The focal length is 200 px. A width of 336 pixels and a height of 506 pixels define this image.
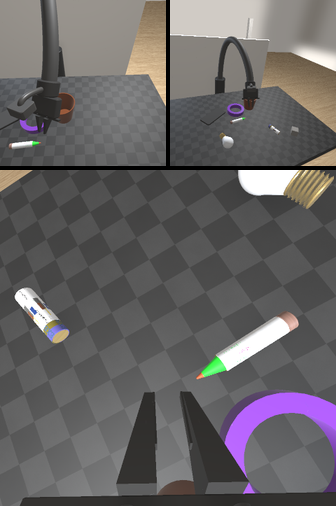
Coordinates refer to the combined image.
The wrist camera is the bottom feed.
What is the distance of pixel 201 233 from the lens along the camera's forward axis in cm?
21.9

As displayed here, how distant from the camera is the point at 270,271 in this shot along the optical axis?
8.16 inches

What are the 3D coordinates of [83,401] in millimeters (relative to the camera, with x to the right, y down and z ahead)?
(-89, 66, 201)

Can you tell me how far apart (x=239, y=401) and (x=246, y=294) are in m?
0.102

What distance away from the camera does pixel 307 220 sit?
21.3 cm

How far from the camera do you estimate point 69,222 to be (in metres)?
0.236

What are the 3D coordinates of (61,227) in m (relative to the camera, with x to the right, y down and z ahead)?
(-0.133, -0.137, 0.236)

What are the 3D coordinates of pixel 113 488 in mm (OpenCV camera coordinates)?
(-53, 143, 186)

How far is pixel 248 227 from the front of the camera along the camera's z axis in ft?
0.710

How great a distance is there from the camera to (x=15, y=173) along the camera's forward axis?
132.7 cm

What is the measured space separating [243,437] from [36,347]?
0.739 ft

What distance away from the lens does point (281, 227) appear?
0.214 metres

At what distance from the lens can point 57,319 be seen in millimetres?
203

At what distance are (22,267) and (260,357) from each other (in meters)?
0.288

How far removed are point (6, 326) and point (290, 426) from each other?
1.028 feet

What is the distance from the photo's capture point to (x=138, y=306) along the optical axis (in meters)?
0.212
